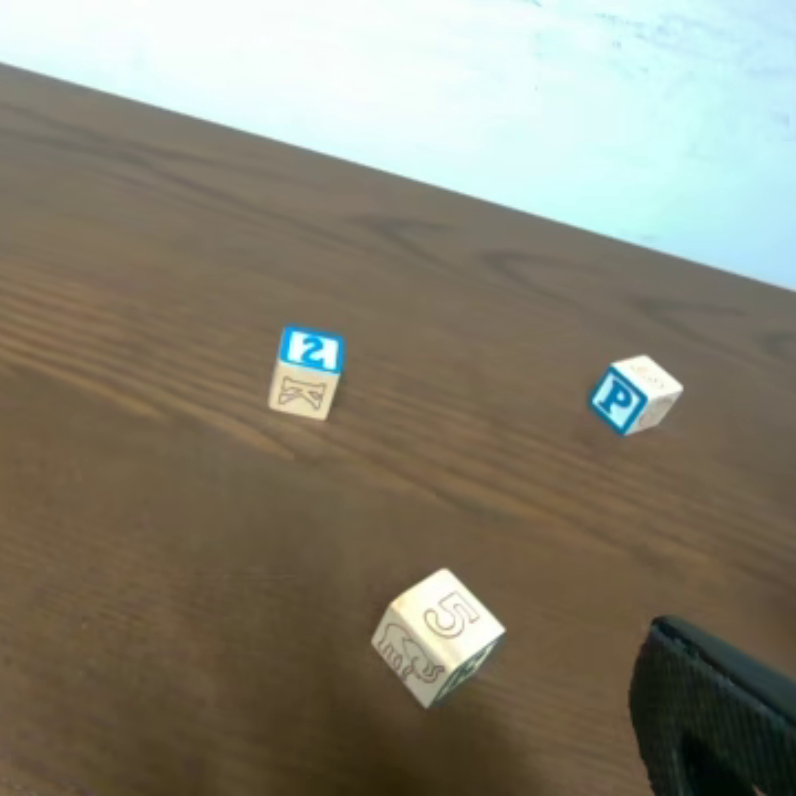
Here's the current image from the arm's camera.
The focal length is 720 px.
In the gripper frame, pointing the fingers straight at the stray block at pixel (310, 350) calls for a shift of 5 millimeters right and 55 millimeters down.
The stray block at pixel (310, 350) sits 335 millimeters from the camera.
